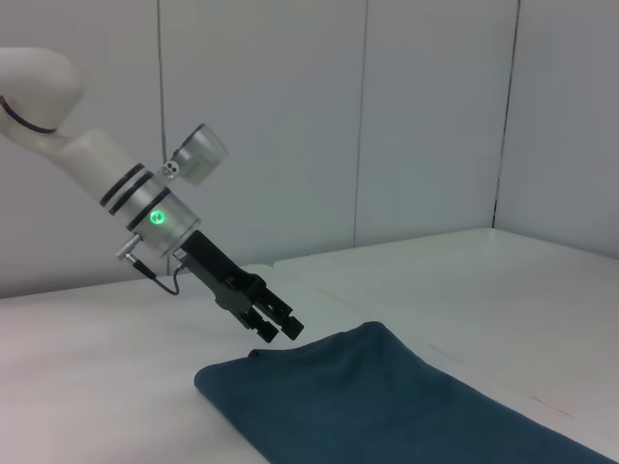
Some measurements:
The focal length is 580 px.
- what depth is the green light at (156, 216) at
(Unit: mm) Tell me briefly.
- 530 mm, roughly.
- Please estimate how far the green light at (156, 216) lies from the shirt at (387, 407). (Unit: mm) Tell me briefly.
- Straight line: 289 mm.
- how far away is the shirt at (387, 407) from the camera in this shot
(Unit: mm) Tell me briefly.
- I'd say 579 mm.
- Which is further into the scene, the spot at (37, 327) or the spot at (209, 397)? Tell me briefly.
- The spot at (37, 327) is further.
